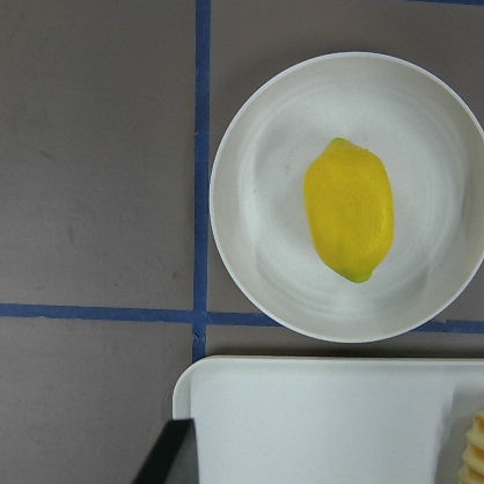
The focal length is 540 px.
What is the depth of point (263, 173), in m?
0.38
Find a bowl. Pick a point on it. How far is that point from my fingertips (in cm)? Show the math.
Where the fingertips would meet: pixel (356, 427), depth ~ 16.0 cm
Bowl: pixel (378, 101), depth ~ 37.9 cm
Ahead = object depth - fingertip depth = 37.9 - 16.0 = 21.9 cm
Right of the fingertips ~ 3.1 cm
Down from the fingertips ~ -15.1 cm
Straight-line distance = sqrt(ahead**2 + right**2 + down**2) = sqrt(21.9**2 + 3.1**2 + (-15.1)**2) = 26.8 cm
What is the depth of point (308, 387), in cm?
41.2
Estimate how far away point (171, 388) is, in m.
0.41
